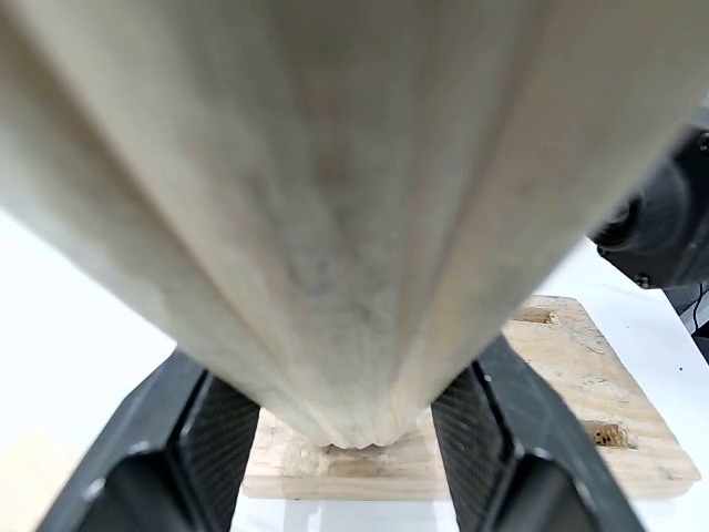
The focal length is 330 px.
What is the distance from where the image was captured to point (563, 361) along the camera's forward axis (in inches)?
7.26

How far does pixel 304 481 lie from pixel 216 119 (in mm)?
125

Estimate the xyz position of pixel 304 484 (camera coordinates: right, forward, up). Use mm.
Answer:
(-18, 121, -72)

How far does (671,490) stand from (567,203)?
0.200 m

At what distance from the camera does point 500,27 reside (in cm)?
2.5

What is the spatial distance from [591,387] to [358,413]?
15.8cm

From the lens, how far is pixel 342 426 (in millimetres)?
84

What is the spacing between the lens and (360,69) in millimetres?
26

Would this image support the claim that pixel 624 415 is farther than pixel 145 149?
Yes

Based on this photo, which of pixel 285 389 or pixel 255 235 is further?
pixel 285 389

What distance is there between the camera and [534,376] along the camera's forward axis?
62mm

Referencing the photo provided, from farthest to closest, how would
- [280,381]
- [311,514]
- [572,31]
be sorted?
1. [311,514]
2. [280,381]
3. [572,31]

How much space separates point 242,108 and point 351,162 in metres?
0.010

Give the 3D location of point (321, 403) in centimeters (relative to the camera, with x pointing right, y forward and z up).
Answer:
(-0.7, 7.1, -2.6)

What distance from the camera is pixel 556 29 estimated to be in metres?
0.025

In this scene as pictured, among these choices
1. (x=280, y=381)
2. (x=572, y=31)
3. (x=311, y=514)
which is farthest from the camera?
(x=311, y=514)

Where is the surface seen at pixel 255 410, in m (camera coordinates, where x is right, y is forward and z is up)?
(-0.023, 0.077, -0.029)

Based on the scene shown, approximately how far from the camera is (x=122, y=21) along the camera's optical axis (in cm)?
2.4

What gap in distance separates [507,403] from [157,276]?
0.056 m

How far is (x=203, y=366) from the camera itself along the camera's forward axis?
6.2 cm

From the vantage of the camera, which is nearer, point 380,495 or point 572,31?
point 572,31

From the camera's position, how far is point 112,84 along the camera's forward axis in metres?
0.027
